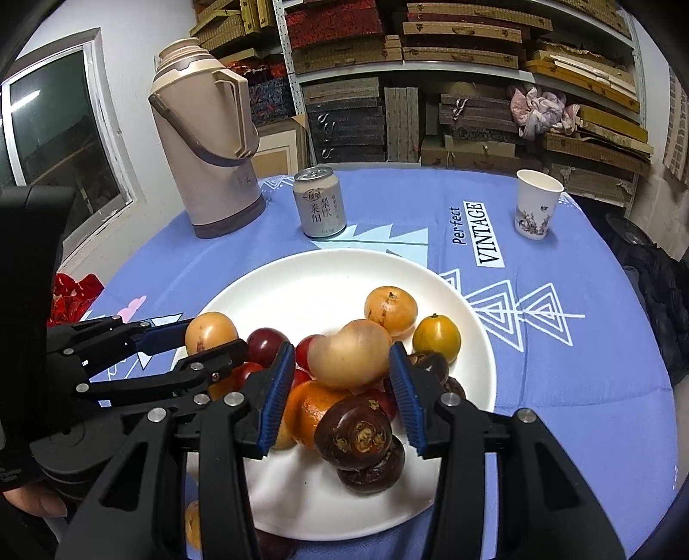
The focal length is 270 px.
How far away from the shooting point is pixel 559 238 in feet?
0.958

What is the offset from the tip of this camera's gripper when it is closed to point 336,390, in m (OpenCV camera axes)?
(-0.003, 0.023, 0.012)

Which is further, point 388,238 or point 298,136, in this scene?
point 298,136

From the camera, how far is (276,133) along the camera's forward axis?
1179 millimetres

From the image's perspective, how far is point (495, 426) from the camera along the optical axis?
0.065m

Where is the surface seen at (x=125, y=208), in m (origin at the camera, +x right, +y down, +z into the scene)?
(-1.139, -0.398, 1.013)

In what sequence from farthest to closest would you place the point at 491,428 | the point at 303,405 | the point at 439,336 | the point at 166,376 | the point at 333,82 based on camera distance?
the point at 333,82
the point at 439,336
the point at 303,405
the point at 166,376
the point at 491,428

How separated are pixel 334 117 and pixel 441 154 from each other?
0.559 m

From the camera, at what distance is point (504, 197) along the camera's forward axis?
0.391 m

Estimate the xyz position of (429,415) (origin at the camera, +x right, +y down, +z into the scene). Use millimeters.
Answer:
(28, 41, 71)

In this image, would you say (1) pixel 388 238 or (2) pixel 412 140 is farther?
(2) pixel 412 140

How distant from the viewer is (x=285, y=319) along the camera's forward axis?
0.254 meters

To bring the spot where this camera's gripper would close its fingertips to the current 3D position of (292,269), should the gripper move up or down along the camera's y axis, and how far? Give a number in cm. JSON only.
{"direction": "up", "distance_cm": 5.1}

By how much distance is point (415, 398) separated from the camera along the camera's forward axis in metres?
0.080

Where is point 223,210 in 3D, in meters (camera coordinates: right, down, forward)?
(-0.205, -0.127, 0.420)

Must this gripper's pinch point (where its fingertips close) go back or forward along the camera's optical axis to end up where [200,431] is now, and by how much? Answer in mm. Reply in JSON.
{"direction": "back", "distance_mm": 64}

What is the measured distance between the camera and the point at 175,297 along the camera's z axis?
1.069 ft

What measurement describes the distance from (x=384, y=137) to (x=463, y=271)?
113.4 centimetres

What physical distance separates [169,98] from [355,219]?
0.369 meters

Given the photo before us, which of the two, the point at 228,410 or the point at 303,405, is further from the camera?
the point at 303,405

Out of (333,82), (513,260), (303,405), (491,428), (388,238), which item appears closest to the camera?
(491,428)

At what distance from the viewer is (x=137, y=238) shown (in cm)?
108.1

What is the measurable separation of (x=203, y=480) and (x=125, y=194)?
1.578m

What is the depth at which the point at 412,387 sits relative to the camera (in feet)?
0.283

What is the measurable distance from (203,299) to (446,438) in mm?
324

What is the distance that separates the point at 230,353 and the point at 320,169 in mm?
284

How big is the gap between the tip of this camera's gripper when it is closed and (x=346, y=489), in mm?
95
